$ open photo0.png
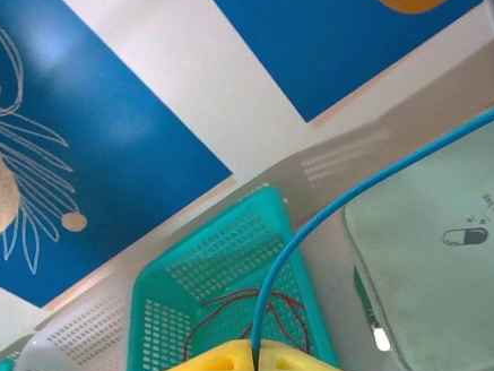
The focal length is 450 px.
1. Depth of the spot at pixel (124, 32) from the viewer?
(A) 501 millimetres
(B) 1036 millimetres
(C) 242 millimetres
A
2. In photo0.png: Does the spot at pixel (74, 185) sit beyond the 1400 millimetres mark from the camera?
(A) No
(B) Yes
A
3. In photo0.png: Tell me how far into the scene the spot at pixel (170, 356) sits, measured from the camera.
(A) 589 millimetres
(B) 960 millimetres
A
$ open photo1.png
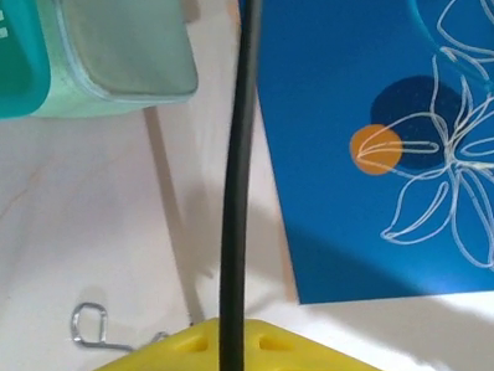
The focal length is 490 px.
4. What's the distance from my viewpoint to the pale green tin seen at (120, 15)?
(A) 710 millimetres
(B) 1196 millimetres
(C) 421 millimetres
C
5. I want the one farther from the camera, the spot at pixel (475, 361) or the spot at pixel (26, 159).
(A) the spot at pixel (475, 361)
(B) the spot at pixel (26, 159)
A
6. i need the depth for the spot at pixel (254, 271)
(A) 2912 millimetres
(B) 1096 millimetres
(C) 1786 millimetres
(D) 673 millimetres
D
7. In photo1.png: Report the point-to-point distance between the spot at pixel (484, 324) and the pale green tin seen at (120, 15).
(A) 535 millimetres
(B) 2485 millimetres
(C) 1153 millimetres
A
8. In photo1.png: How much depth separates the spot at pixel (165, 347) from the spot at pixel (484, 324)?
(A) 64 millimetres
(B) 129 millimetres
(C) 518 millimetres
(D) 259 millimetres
C
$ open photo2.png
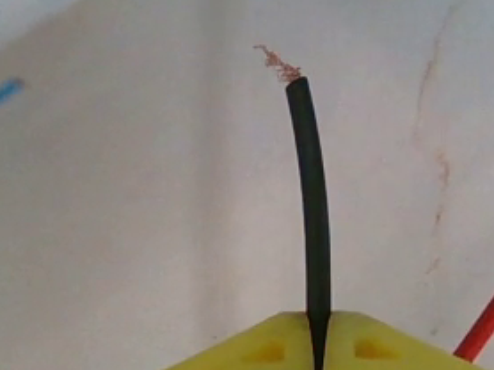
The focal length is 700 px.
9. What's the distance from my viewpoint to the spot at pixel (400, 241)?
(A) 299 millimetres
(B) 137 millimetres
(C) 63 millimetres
B
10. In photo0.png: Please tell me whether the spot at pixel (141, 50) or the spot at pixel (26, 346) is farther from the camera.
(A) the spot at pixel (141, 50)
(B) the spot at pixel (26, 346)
B
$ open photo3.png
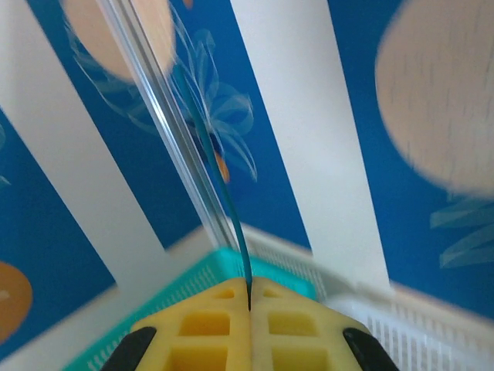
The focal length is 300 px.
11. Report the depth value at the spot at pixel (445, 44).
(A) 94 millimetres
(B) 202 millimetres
B
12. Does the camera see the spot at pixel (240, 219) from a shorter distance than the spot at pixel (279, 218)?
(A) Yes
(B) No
B
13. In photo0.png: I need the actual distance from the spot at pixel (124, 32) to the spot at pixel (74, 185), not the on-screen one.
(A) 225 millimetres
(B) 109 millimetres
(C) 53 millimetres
A
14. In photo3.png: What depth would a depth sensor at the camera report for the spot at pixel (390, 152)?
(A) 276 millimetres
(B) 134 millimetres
A
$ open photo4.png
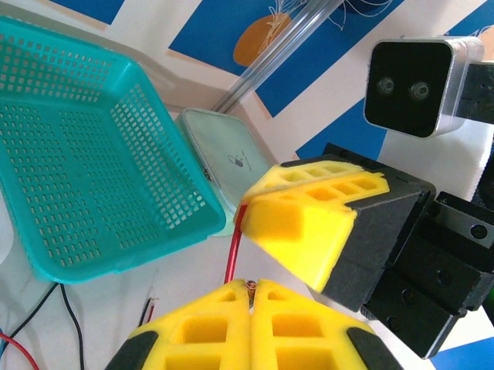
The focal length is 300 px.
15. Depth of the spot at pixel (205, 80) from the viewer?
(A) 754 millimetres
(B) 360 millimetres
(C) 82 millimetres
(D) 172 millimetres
A
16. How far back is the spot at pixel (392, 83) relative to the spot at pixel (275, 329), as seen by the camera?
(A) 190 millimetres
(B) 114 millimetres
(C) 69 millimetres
C
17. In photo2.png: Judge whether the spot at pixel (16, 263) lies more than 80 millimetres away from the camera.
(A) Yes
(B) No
A
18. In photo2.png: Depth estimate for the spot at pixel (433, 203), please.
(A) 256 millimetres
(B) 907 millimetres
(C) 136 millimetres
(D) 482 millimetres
C
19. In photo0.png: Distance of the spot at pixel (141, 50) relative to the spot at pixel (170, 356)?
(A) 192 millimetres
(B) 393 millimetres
B
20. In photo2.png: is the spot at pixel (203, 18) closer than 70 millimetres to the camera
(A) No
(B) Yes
A
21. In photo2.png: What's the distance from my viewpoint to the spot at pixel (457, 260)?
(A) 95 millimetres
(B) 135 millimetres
B
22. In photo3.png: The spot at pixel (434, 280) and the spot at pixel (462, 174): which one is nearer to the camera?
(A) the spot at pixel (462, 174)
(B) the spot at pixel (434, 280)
A
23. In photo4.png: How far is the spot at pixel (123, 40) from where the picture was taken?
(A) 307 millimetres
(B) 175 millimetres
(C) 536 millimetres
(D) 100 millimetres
C
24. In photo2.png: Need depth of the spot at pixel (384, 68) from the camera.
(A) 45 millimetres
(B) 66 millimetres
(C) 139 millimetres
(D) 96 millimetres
C
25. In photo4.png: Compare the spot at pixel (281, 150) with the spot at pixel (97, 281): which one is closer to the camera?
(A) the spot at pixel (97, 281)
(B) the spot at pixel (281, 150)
A
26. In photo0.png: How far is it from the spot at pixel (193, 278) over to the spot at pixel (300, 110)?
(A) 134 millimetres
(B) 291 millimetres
B
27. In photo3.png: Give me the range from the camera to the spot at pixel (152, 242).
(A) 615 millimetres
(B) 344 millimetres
A
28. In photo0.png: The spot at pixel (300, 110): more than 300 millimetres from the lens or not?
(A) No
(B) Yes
B
